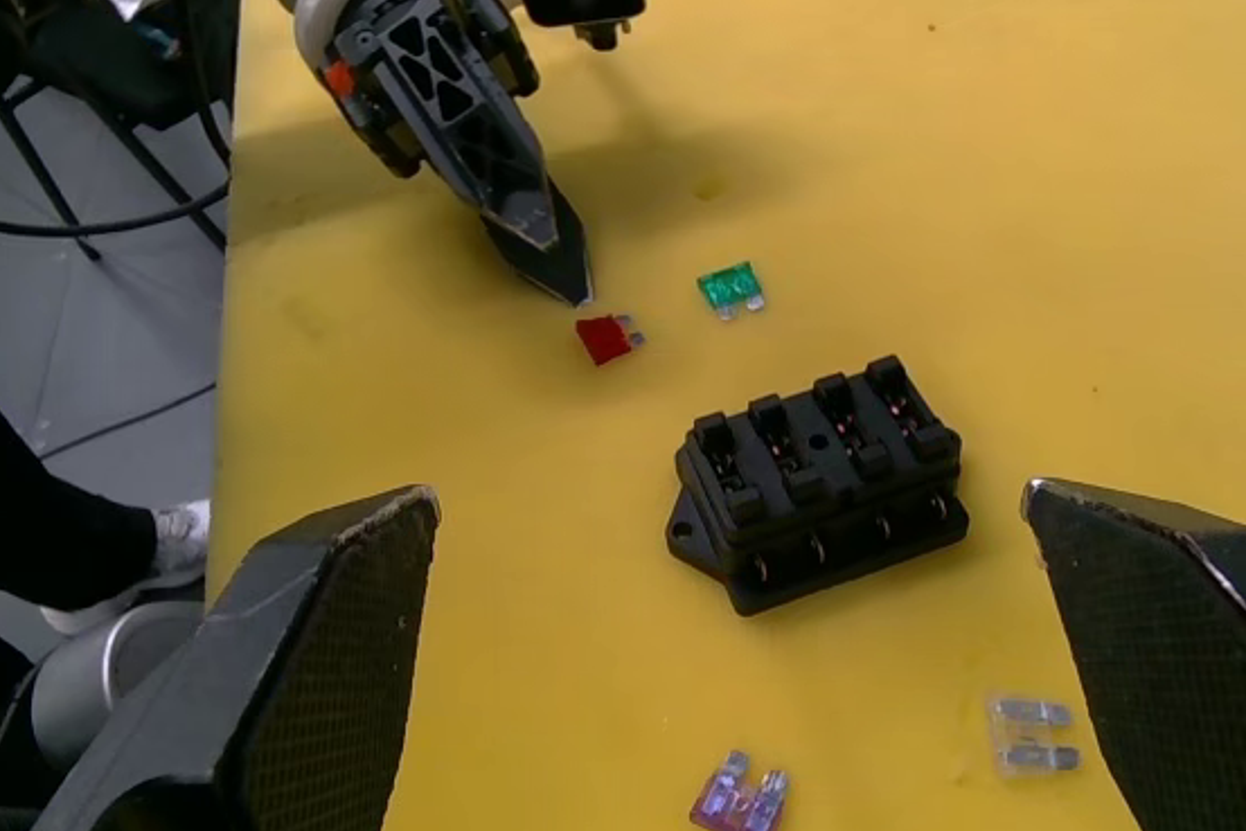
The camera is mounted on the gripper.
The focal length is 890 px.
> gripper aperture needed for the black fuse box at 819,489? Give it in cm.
4.8 cm
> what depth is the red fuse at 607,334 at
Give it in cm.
28.3 cm
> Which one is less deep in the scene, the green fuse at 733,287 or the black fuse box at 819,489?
the black fuse box
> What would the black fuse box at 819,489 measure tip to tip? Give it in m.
0.077 m
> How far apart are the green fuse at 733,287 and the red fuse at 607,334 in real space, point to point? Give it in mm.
45 mm
